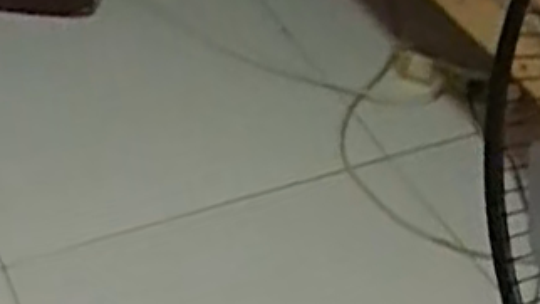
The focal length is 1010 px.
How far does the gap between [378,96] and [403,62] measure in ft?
0.227

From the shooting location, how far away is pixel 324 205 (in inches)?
55.44

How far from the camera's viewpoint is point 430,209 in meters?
1.564

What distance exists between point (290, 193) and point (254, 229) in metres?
0.072

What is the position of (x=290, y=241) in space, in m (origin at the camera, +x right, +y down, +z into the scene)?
(0.029, 0.125, 1.423)

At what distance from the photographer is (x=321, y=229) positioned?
142.4cm

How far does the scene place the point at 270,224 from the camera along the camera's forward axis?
55.36 inches

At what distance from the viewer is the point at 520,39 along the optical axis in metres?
0.547

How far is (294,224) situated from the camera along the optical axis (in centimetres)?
142.0

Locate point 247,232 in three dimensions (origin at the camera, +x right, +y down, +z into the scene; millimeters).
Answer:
(-32, 113, 1406)

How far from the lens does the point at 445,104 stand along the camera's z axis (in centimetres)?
163.4

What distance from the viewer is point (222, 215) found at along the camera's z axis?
4.620 ft

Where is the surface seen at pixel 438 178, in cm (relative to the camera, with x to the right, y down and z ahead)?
(25.3, 4.1, 155.9)

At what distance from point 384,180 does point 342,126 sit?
0.348 ft

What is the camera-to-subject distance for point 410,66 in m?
1.623
